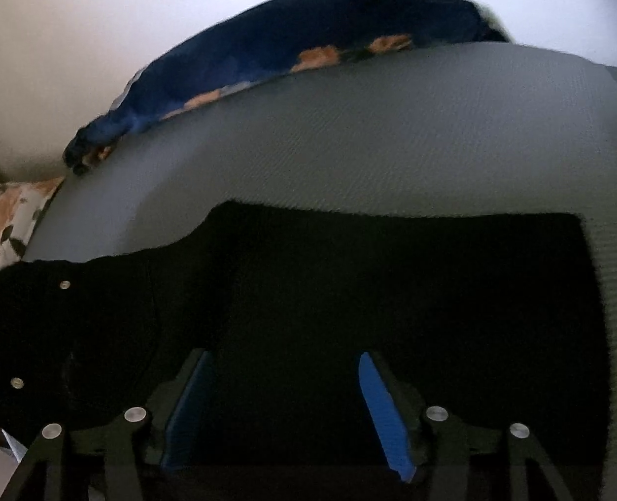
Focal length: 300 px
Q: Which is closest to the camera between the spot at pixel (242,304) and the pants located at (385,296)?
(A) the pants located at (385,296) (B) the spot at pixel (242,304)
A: A
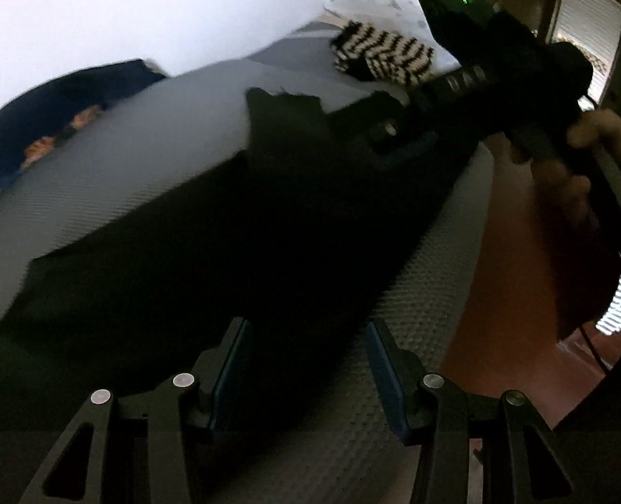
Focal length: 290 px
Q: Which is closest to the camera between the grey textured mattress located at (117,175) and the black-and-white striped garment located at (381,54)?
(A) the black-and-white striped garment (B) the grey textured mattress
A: B
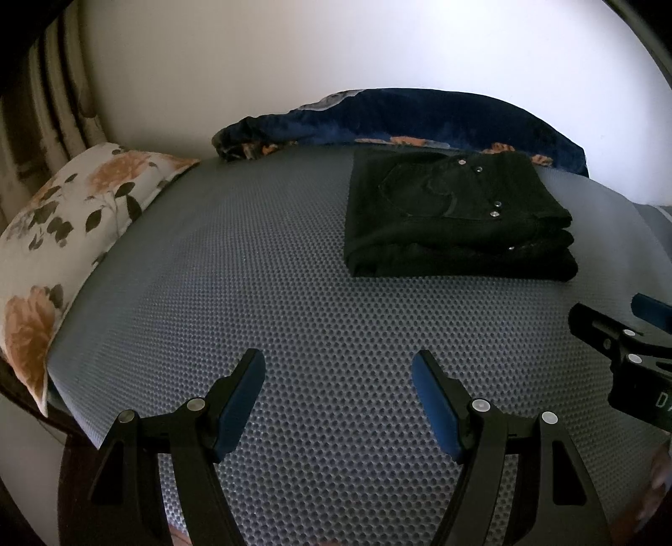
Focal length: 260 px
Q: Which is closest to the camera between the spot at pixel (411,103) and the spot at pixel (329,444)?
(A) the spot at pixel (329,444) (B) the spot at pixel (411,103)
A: A
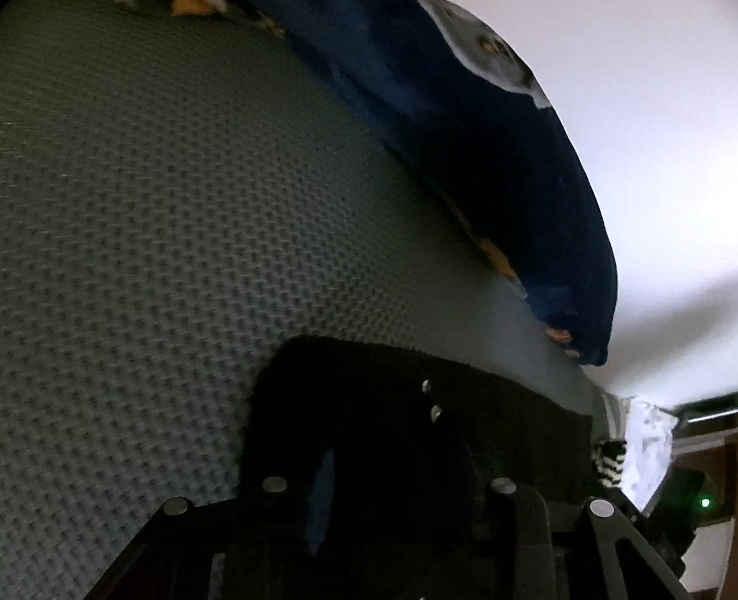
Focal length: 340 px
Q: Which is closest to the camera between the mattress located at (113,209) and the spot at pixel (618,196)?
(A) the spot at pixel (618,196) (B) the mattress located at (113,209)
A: B
